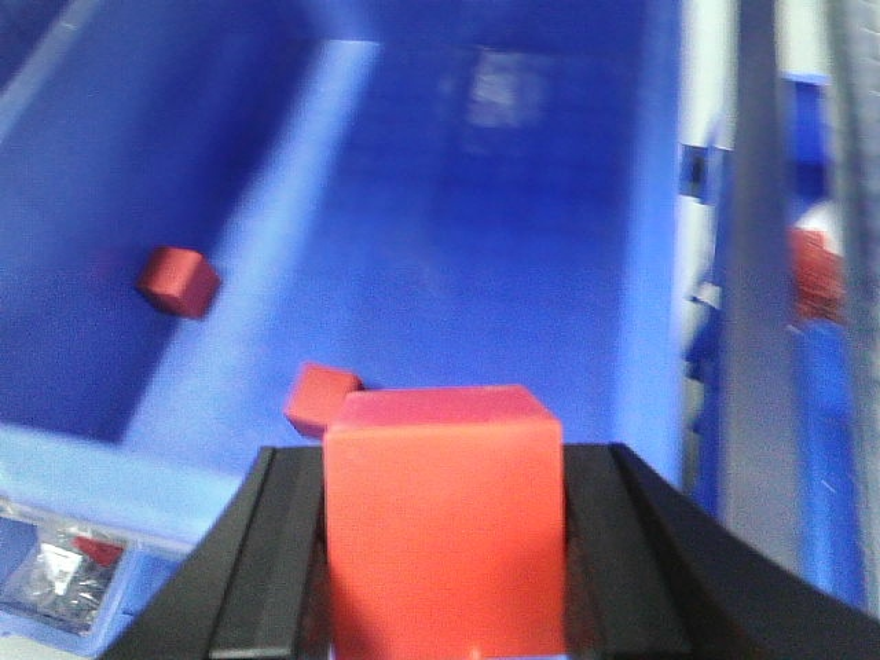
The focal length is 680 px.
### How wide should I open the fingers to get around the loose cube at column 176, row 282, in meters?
0.047 meters

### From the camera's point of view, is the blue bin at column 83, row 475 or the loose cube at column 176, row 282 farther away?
The more distant is the loose cube.

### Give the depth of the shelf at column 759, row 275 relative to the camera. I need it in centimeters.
The camera is 41.9 centimeters from the shelf at column 759, row 275.

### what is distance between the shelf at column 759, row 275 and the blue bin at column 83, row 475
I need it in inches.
That's roughly 14.8 inches.

